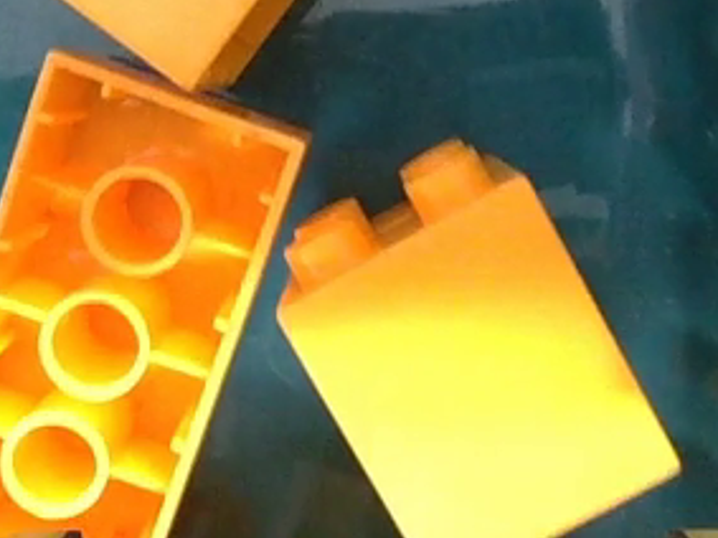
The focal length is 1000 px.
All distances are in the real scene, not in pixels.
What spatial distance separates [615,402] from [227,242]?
0.054m

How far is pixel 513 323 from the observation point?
0.111m

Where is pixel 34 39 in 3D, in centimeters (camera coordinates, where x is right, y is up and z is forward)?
(-4.6, 3.2, 13.9)

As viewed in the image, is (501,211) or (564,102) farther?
(564,102)

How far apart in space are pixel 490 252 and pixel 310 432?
5.1 centimetres

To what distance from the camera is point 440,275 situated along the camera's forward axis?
111 mm

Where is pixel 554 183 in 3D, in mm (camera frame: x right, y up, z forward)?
(27, 12, 140)

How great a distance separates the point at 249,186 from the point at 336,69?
2.1cm

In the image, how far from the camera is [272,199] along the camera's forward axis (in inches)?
5.15

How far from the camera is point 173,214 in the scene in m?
0.132

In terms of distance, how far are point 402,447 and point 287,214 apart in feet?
0.142

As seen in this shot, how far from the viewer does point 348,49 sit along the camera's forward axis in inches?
5.48

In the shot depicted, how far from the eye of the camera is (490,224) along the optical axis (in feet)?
0.360

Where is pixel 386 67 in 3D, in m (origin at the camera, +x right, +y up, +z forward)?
(0.004, 0.028, 0.139)

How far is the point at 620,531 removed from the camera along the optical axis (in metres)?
0.144

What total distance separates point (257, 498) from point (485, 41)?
75mm

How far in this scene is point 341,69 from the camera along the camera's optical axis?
0.140m

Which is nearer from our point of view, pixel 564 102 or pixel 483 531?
pixel 483 531

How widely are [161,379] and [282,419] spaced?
2.0 cm

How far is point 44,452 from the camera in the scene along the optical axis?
13.6 cm
